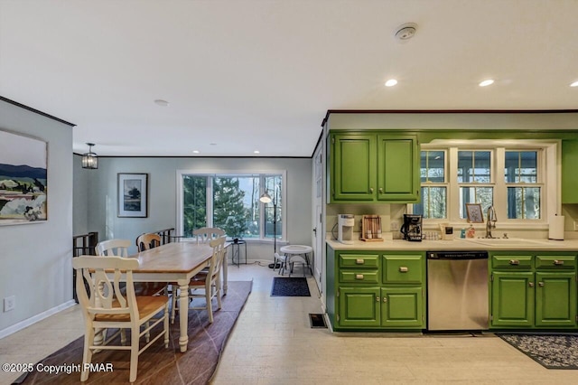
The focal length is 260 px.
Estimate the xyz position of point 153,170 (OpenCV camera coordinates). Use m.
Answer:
(-3.14, -0.51, 5.90)

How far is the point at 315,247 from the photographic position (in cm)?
496

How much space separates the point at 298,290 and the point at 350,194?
2.01 meters

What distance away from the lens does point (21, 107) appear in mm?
2881

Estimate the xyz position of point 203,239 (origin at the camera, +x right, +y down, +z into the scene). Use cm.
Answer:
(-160, 87, 480)

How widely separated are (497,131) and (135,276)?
424 centimetres

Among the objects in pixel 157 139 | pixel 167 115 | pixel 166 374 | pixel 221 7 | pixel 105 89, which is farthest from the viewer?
pixel 157 139

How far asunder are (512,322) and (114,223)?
7.10 metres

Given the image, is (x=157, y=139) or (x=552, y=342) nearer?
(x=552, y=342)

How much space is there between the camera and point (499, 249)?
2676mm

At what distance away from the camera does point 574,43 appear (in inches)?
69.4

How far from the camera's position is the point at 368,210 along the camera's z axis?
3.24m

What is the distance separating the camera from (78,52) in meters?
1.87

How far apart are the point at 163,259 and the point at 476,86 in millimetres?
3635

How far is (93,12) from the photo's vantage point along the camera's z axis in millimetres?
1471

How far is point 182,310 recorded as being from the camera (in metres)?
2.43

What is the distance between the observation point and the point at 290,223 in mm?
5898

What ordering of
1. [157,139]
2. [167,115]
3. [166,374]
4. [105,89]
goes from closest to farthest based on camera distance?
[166,374] < [105,89] < [167,115] < [157,139]

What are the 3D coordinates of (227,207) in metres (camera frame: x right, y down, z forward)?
(-1.49, 0.36, 6.17)

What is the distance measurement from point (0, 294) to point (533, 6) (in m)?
5.02

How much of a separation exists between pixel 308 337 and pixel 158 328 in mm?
1661

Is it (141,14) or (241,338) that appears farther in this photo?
(241,338)

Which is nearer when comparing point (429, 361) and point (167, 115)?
point (429, 361)
